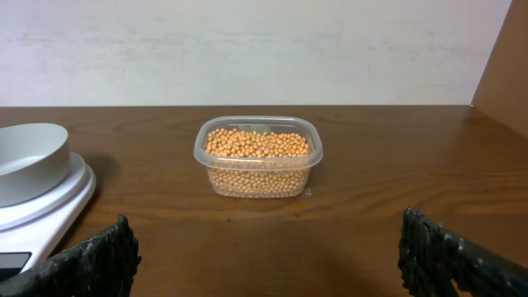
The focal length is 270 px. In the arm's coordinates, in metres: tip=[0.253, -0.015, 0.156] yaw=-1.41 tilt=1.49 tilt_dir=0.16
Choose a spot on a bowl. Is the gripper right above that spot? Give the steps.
Bowl: pixel (34, 143)
Where the gripper would land: below the picture
Error right in the picture ≈ -0.279 m
Error up in the picture ≈ 0.217 m
Picture right, in the arm's axes = (cos(yaw), sin(yaw)) = (cos(-1.41), sin(-1.41)) = (0.160, -0.987)
Picture up, in the arm's axes = (-sin(yaw), cos(yaw)) = (0.987, 0.160)
Move = error right * picture right + error up * picture up = -0.279 * (0.160, -0.987) + 0.217 * (0.987, 0.160) = (0.170, 0.310) m
New position = tip + move = (0.253, -0.015) + (0.170, 0.310) = (0.423, 0.295) m
Distance to move = sqrt(0.170^2 + 0.310^2) = 0.354 m
Lined up (within 0.02 m)? 0.354 >= 0.02, so no
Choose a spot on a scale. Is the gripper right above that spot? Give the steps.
Scale: pixel (37, 219)
Where the gripper would land: below the picture
Error right in the picture ≈ -0.233 m
Error up in the picture ≈ 0.136 m
Picture right, in the arm's axes = (cos(yaw), sin(yaw)) = (cos(-1.41), sin(-1.41)) = (0.160, -0.987)
Picture up, in the arm's axes = (-sin(yaw), cos(yaw)) = (0.987, 0.160)
Move = error right * picture right + error up * picture up = -0.233 * (0.160, -0.987) + 0.136 * (0.987, 0.160) = (0.097, 0.252) m
New position = tip + move = (0.253, -0.015) + (0.097, 0.252) = (0.350, 0.237) m
Distance to move = sqrt(0.097^2 + 0.252^2) = 0.270 m
Lined up (within 0.02 m)? 0.270 >= 0.02, so no
